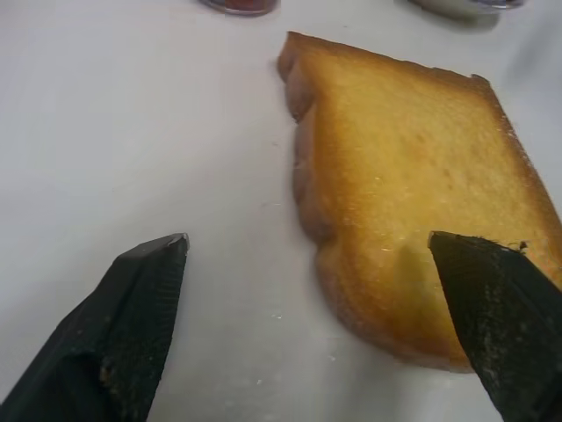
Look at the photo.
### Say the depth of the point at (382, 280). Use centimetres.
9.6 centimetres

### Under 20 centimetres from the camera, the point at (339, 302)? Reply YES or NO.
YES

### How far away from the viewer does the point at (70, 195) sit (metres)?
0.105 metres

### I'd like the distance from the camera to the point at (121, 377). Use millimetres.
63 millimetres

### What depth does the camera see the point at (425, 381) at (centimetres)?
10.9 centimetres

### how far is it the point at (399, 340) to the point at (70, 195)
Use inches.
4.2 inches

